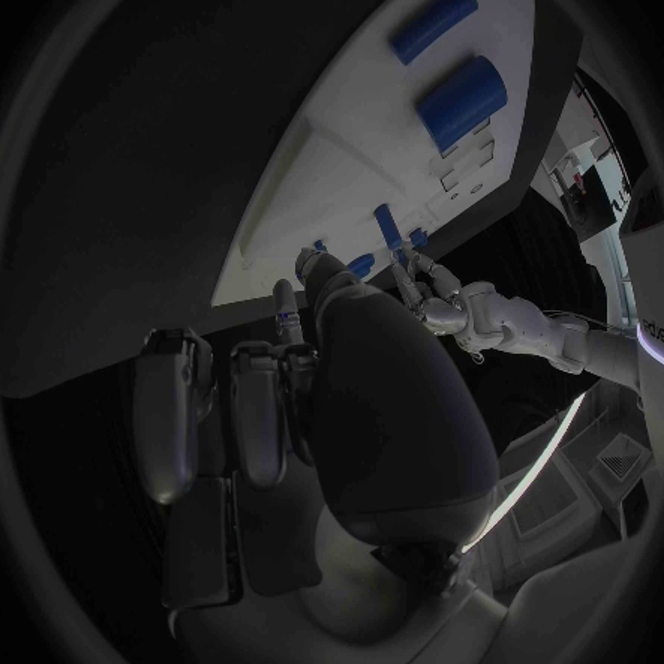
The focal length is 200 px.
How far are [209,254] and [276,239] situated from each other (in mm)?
65

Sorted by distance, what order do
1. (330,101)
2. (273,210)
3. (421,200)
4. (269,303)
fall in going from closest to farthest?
1. (330,101)
2. (273,210)
3. (421,200)
4. (269,303)

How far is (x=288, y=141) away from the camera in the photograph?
0.320ft

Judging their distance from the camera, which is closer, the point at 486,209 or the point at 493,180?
the point at 493,180

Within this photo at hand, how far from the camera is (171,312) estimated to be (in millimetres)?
198

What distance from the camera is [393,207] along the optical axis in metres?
0.20

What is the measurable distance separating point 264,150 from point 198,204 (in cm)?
5.5

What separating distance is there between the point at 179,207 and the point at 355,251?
23.0 cm

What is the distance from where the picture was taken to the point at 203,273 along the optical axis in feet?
0.58

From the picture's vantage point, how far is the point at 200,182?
99mm

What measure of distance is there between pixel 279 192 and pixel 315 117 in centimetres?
4.4

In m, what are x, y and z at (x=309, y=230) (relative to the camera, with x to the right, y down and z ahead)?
(-0.020, -0.072, 0.170)

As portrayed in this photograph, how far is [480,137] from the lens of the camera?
0.12m

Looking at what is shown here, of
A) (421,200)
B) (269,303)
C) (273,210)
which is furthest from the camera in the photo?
(269,303)

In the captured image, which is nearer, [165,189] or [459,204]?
[165,189]

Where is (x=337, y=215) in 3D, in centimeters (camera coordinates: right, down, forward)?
(0.5, -8.3, 16.8)

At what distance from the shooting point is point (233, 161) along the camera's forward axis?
3.92 inches

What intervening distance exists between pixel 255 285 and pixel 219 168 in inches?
6.00

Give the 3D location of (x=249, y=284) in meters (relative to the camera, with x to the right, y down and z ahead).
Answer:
(-0.101, -0.047, 0.233)

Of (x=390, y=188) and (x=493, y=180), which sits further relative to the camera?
(x=493, y=180)

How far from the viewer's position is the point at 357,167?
0.12 m

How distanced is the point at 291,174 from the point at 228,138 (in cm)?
4.2

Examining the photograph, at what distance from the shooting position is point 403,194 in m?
0.19
